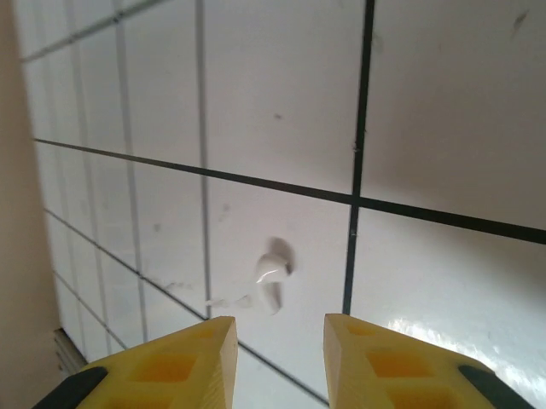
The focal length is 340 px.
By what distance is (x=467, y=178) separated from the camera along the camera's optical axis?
0.10 meters

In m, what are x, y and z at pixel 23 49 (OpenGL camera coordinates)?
(-0.320, 0.203, -0.429)

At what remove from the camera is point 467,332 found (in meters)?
0.11

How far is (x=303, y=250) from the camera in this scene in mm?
154

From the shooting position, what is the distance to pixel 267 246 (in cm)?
17.0

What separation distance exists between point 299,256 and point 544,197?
9.4cm

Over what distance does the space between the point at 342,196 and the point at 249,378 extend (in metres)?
0.13

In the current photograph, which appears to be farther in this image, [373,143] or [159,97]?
[159,97]

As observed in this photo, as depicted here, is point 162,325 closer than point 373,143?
No

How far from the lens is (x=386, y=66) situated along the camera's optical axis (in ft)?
0.37

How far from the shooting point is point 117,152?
0.911ft

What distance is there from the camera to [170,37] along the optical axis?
0.20 metres

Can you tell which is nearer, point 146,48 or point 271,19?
point 271,19

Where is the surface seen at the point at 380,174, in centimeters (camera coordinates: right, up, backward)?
(3.9, 1.2, -12.2)

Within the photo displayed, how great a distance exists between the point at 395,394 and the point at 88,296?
1.433 feet

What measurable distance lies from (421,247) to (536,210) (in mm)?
35

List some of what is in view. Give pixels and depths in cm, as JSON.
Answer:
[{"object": "loose white earbud", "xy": [272, 274], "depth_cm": 16.9}, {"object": "tiled table", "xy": [444, 128], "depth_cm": 10.4}]

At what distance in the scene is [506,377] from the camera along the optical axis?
104 millimetres
